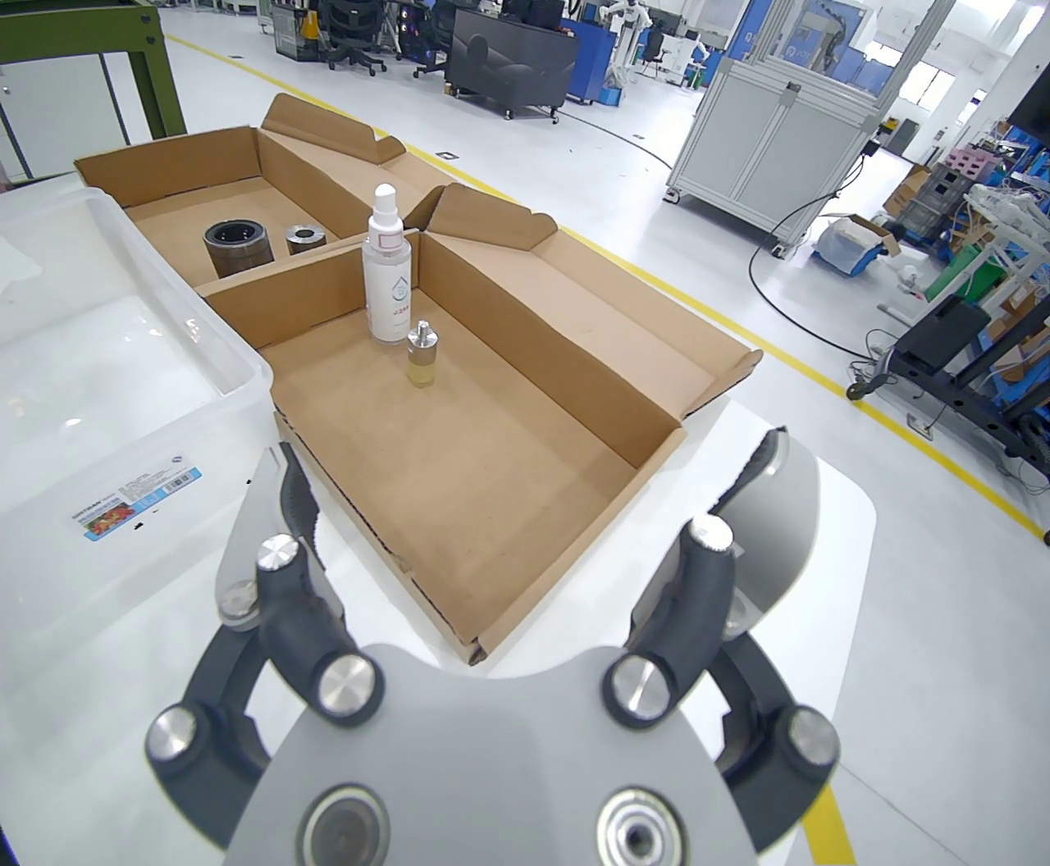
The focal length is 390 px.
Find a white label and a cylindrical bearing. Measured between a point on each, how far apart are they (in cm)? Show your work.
White label: at (143, 491), depth ~ 20.8 cm
Cylindrical bearing: at (239, 244), depth ~ 33.4 cm
Gap across the image ~ 19.5 cm
Depth gap = 33.4 - 20.8 = 12.6 cm
Straight-line distance = sqrt(gap across the image**2 + depth gap**2) = sqrt(19.5**2 + 12.6**2) = 23.2 cm
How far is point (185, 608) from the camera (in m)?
0.233
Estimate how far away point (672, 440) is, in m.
0.298
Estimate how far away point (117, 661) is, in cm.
20.9
